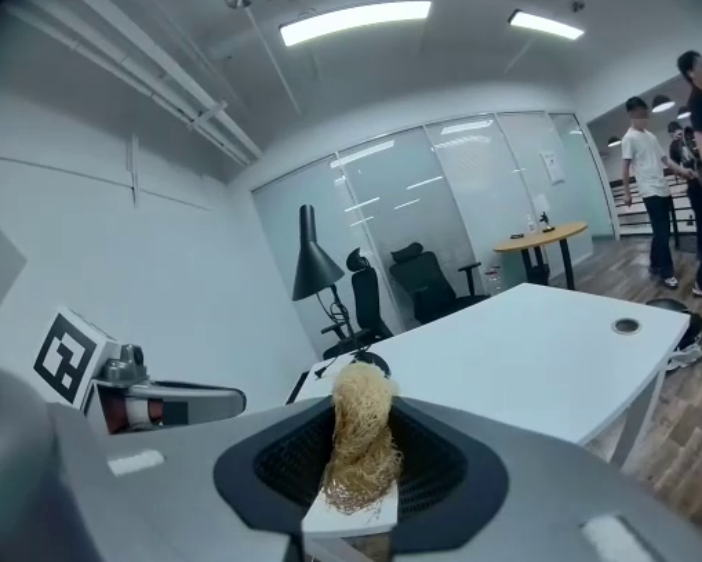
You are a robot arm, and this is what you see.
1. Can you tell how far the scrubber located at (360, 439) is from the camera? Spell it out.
eight centimetres
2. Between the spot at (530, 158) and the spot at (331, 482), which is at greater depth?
the spot at (530, 158)
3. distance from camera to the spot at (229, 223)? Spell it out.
two hundred nine centimetres
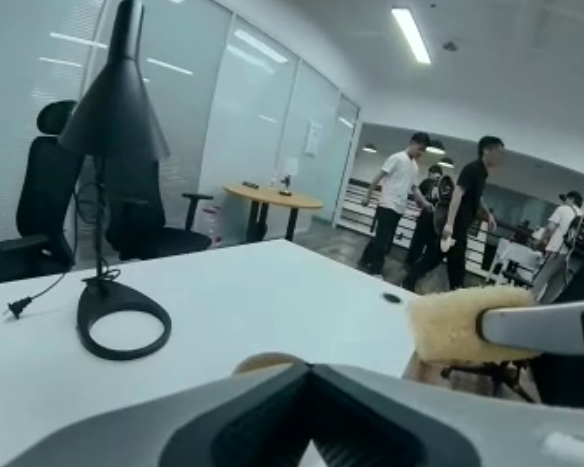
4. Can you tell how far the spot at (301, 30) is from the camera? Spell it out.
two hundred sixty-five centimetres
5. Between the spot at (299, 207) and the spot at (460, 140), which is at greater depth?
the spot at (460, 140)
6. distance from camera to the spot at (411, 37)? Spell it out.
two hundred thirty-eight centimetres
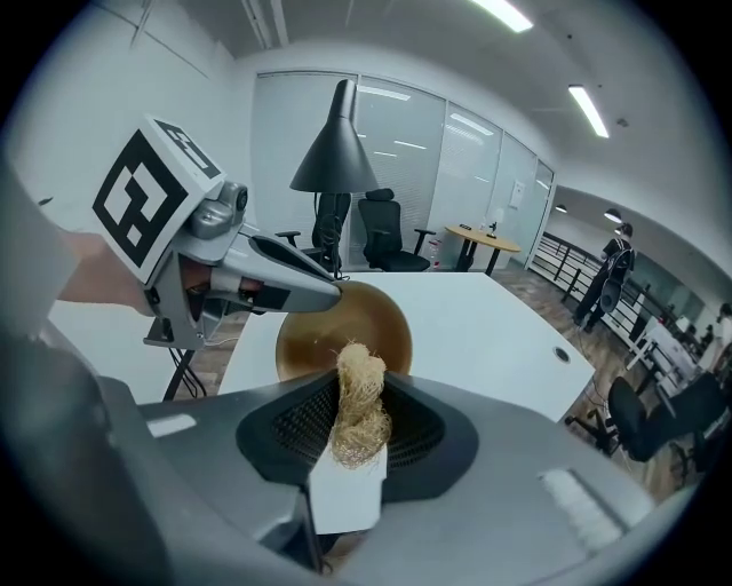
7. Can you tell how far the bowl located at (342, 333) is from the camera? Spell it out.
eighteen centimetres
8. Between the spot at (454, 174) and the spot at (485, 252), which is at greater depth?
the spot at (485, 252)
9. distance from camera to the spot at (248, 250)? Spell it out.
eleven centimetres
